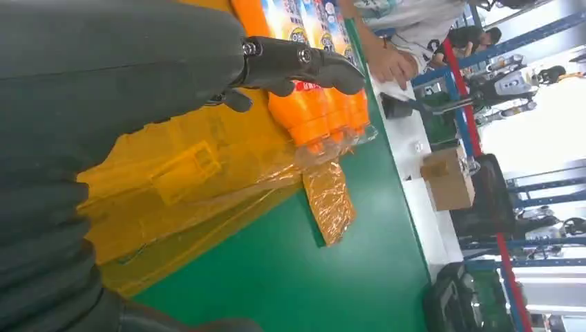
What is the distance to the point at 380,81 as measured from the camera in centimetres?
90.9

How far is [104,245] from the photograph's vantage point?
20.7 cm

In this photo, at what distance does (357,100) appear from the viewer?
51.1 centimetres

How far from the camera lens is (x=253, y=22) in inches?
14.50

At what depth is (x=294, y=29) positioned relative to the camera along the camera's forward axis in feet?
1.308

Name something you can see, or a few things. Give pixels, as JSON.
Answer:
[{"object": "sheet", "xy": [325, 200]}]

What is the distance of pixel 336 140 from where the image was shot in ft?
1.433

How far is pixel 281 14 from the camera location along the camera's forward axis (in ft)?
1.258

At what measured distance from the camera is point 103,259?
8.07 inches
